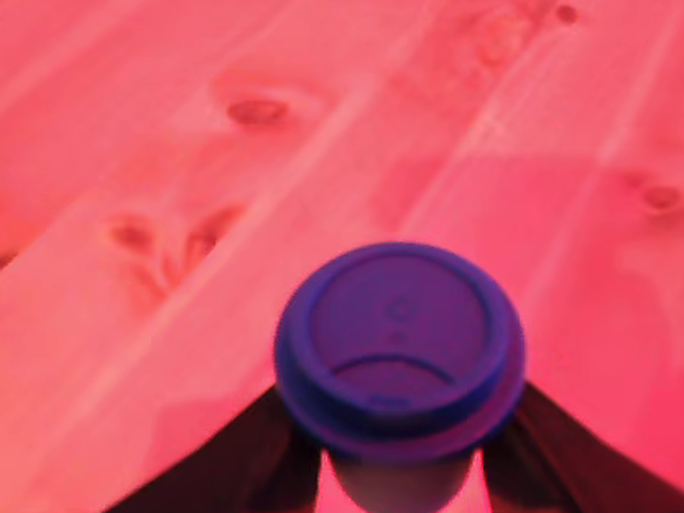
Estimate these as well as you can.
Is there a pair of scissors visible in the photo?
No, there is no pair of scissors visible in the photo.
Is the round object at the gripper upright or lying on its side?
The round object appears to be upright.
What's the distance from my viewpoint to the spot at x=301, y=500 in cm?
~10.8 cm.
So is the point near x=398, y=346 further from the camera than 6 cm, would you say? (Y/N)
Y.
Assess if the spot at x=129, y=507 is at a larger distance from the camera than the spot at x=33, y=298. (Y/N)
N.
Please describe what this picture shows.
The picture shows a round, bluish-purple lid-like object between two dark gripper fingers, above a knotted wooden surface that appears pinkish red.
